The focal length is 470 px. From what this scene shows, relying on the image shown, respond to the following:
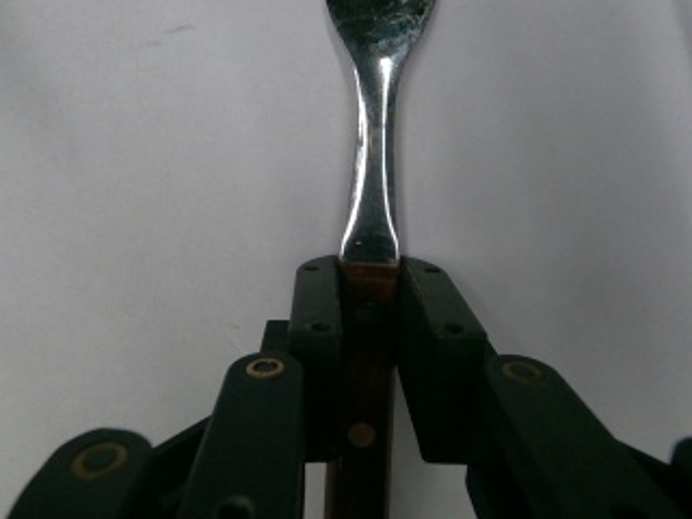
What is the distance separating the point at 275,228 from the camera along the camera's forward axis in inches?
4.12

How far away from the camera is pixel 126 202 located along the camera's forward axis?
0.10m

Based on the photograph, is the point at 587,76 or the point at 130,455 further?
the point at 587,76

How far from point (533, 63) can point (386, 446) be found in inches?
3.29

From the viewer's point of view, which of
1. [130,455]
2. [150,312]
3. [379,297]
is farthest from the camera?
[150,312]

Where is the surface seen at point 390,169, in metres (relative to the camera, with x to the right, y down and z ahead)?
(0.009, -0.019, 0.099)

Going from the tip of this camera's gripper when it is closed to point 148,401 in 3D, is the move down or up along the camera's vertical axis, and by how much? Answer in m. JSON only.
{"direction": "down", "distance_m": 0.028}

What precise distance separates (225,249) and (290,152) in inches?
1.03

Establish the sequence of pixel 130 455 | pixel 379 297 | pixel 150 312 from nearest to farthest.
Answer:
pixel 130 455 < pixel 379 297 < pixel 150 312

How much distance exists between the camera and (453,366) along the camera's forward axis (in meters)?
0.07

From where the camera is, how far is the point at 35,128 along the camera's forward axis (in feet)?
0.33

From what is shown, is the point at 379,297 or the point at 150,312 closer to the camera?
the point at 379,297

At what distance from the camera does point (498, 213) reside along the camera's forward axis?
10.5 cm

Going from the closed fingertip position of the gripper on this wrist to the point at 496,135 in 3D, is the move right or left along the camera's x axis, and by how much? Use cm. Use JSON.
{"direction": "right", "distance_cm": 3.0}

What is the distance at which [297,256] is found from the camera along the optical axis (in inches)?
4.16

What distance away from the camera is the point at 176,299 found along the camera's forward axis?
10.6cm

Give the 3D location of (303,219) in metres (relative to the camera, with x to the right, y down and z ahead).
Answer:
(-0.010, -0.009, 0.104)

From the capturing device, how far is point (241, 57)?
99 millimetres

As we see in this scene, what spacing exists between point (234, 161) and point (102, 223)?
33 mm

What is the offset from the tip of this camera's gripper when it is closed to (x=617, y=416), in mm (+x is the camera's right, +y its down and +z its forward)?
(62, 31, 1)

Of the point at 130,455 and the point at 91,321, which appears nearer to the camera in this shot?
the point at 130,455

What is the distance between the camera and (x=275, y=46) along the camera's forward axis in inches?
3.90

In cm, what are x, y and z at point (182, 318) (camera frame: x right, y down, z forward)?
(-3.8, 1.4, 10.7)

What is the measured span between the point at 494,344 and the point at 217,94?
0.275 ft

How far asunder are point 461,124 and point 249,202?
4.9cm

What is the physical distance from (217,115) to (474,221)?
0.06 meters

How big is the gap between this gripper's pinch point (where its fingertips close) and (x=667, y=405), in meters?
0.08
